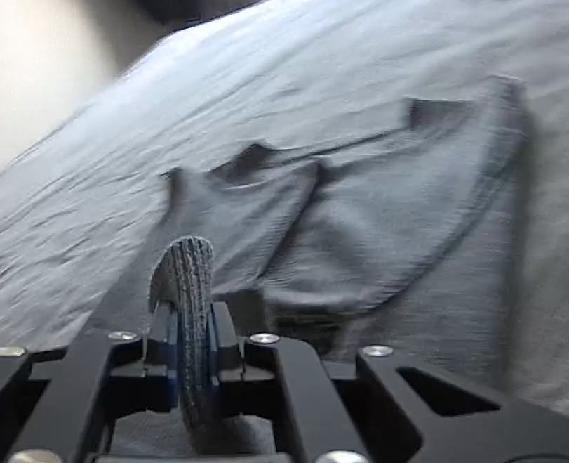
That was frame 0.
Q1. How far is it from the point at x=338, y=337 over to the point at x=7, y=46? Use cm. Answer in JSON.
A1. {"result_cm": 232.4}

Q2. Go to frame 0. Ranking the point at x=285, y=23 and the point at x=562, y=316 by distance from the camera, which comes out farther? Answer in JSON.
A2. {"result": "point at x=285, y=23"}

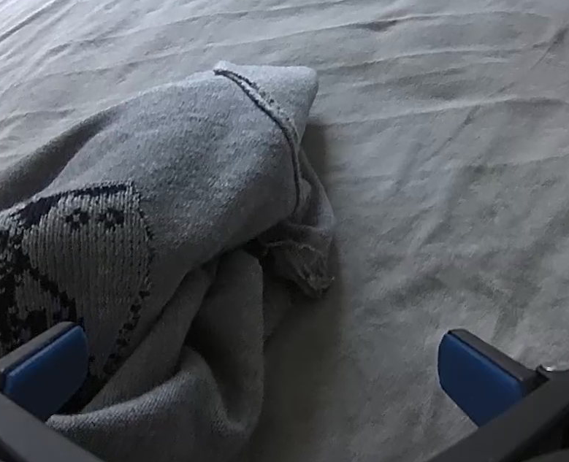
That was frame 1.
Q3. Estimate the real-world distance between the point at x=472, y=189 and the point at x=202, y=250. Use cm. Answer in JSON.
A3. {"result_cm": 15.2}

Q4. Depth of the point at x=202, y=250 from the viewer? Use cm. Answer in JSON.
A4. {"result_cm": 19.7}

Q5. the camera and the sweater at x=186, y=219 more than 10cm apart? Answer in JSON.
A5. {"result": true}

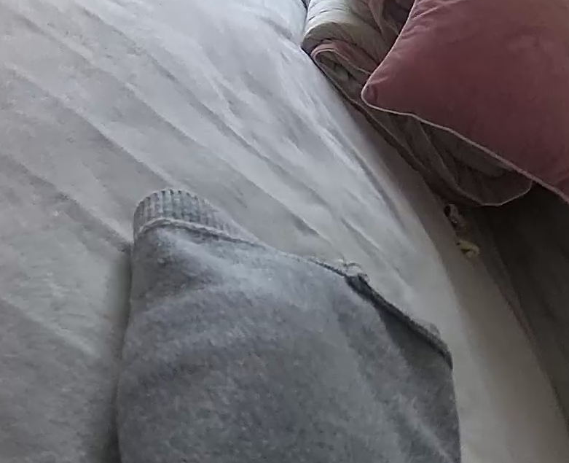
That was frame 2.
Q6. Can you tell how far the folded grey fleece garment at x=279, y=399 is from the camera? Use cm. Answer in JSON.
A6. {"result_cm": 13.4}

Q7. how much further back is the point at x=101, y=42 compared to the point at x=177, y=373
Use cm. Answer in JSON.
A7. {"result_cm": 16.5}

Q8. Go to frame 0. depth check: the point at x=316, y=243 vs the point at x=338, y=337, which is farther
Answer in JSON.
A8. {"result": "point at x=316, y=243"}

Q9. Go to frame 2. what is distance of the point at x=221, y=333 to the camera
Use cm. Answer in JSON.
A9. {"result_cm": 14.2}

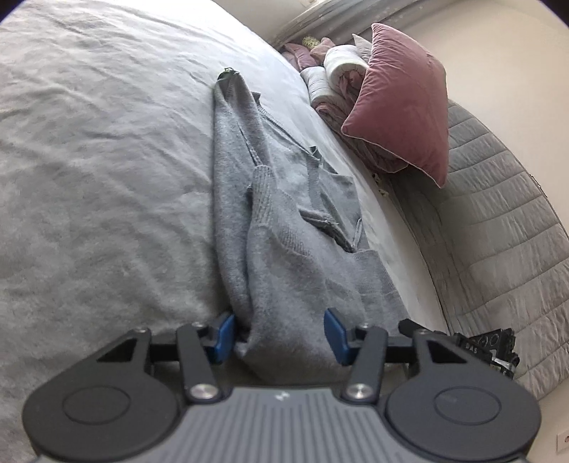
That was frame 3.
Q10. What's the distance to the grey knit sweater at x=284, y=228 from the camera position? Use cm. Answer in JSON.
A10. {"result_cm": 19.2}

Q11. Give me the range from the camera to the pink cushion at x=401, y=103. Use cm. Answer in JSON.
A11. {"result_cm": 68.9}

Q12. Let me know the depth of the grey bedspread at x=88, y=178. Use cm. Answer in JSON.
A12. {"result_cm": 11.1}

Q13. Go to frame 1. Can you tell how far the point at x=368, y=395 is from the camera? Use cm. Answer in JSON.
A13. {"result_cm": 20.8}

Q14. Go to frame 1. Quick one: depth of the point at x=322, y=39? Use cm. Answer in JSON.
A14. {"result_cm": 39.7}

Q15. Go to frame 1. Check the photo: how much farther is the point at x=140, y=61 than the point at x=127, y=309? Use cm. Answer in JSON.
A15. {"result_cm": 25.5}

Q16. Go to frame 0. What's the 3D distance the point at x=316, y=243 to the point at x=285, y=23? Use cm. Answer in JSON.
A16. {"result_cm": 91.9}

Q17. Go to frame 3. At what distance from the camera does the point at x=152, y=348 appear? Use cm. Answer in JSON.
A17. {"result_cm": 8.7}

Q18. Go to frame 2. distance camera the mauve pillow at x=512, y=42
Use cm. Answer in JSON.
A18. {"result_cm": 67.7}

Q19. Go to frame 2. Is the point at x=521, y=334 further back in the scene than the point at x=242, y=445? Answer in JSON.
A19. {"result": true}

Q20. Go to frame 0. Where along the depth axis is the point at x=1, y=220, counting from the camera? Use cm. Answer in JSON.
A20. {"result_cm": 91.5}

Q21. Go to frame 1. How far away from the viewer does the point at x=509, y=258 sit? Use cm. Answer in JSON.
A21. {"result_cm": 24.0}

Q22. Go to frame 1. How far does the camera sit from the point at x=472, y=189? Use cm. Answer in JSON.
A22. {"result_cm": 27.2}

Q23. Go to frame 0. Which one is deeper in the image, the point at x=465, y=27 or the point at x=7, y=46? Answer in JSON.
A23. {"result": "point at x=7, y=46"}

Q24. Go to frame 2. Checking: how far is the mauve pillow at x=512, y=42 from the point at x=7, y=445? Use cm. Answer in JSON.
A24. {"result_cm": 75.0}

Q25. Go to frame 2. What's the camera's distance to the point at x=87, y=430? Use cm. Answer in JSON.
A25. {"result_cm": 13.1}

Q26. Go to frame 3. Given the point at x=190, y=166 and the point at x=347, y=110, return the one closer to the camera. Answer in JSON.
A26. {"result": "point at x=190, y=166"}

